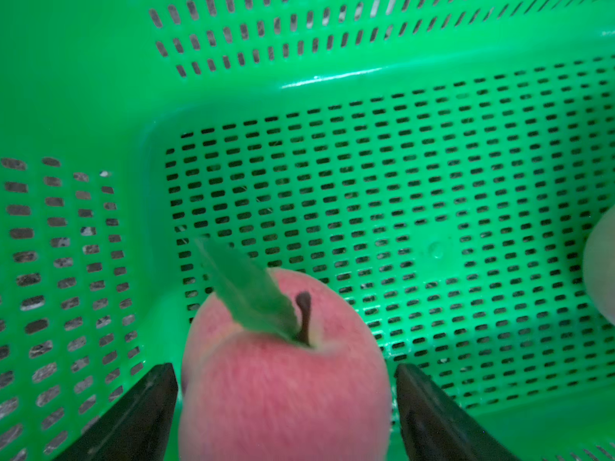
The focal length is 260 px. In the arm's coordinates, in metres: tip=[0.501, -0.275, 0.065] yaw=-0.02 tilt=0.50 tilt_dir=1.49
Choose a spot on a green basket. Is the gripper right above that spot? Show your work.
Green basket: pixel (408, 148)
Where the gripper would land: (284, 375)
Offset right in the image ≈ 0.071 m
Offset up in the image ≈ 0.093 m
Image right, in the arm's axes = (cos(yaw), sin(yaw)) = (cos(-0.02), sin(-0.02)) = (1.000, -0.020)
Image up, in the arm's axes = (-sin(yaw), cos(yaw)) = (0.020, 1.000)
Move = offset right · image right + offset up · image up = 0.071 · (1.000, -0.020) + 0.093 · (0.020, 1.000) = (0.073, 0.092) m
New position = tip + move = (0.501, -0.275) + (0.073, 0.092) = (0.574, -0.183) m
Distance to move = √(0.073² + 0.092²) = 0.117 m
Lined up (within 0.02 m)? 0.117 ≥ 0.02, so no
